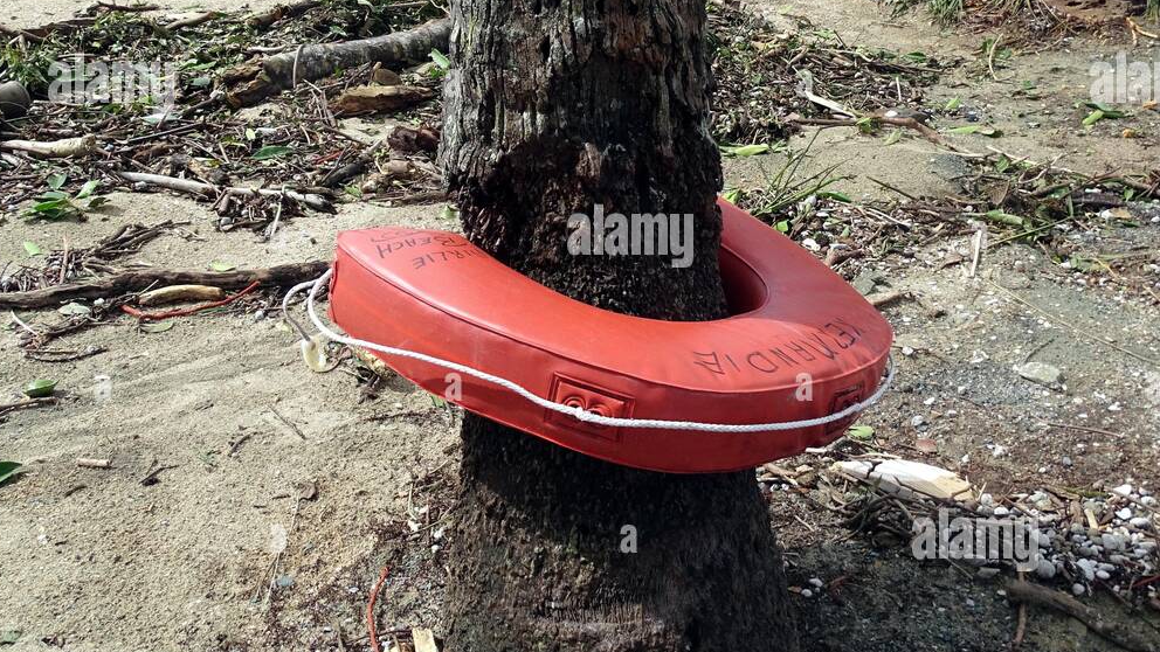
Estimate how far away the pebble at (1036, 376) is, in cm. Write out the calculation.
Edges: (1013, 366), (1064, 385)
Real size ≈ 19.8 cm
Size in pixels = √((1064 − 1013)² + (385 − 366)²) = 54 px
Focal length ≈ 1130 px
Distance = focal length × real size ÷ size in pixels = 1130 × 19.8 ÷ 54 = 414.3 cm
